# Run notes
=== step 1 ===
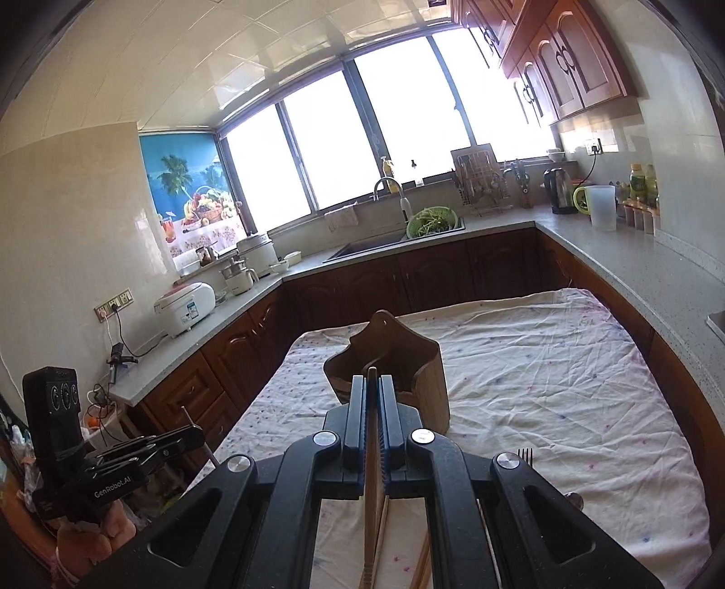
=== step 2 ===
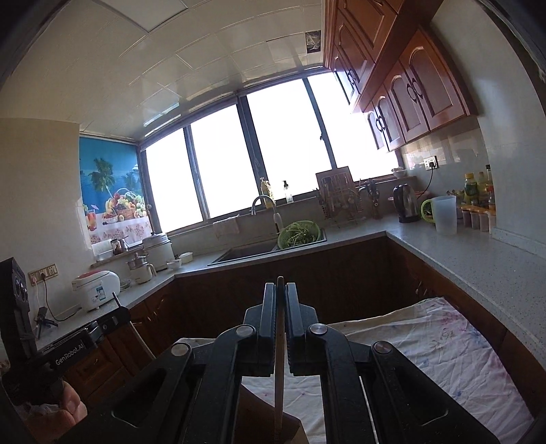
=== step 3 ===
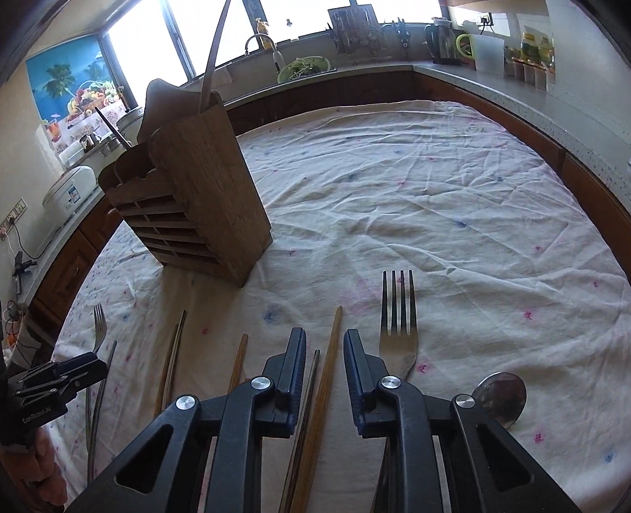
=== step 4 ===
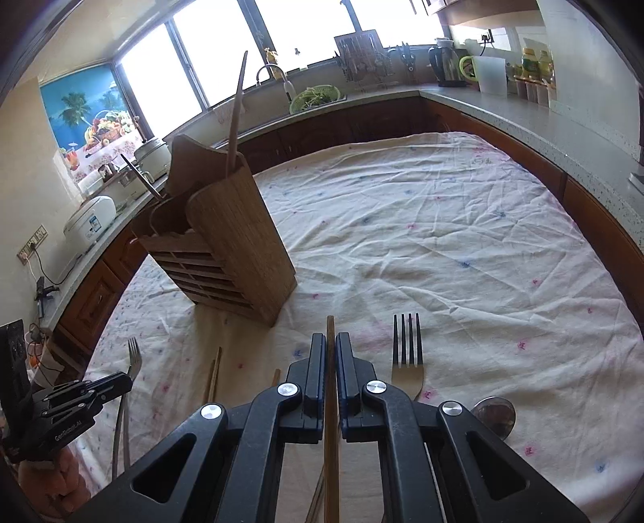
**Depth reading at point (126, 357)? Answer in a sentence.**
From where the picture was taken, point (126, 357) is about 0.26 m away.

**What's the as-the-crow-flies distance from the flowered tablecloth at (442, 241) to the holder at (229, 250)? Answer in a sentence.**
The distance of the flowered tablecloth at (442, 241) from the holder at (229, 250) is about 0.20 m.

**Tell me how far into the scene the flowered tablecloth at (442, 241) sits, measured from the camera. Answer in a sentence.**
From where the picture was taken, the flowered tablecloth at (442, 241) is about 0.24 m away.

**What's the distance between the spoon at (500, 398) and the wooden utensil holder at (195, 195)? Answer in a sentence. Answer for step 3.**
A straight line from the spoon at (500, 398) to the wooden utensil holder at (195, 195) would be 0.21 m long.

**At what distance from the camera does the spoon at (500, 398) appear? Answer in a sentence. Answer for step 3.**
The spoon at (500, 398) has a depth from the camera of 0.08 m.

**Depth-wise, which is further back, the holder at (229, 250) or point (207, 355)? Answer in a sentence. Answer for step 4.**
Of the holder at (229, 250) and point (207, 355), the camera is farther from point (207, 355).

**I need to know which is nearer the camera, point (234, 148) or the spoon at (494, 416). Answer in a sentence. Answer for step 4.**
Looking at point (234, 148) and the spoon at (494, 416), the camera sits closer to the spoon at (494, 416).

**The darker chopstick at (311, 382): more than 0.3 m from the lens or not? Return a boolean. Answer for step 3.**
false

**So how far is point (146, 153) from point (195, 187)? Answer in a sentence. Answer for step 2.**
The actual distance between point (146, 153) and point (195, 187) is close to 0.89 m.

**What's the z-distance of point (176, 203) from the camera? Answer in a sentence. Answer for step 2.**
The camera is separated from point (176, 203) by 2.09 m.

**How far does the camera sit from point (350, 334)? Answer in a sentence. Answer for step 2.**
Point (350, 334) is at a depth of 0.43 m.

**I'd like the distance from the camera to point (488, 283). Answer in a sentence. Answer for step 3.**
The z-distance from the camera to point (488, 283) is 0.14 m.

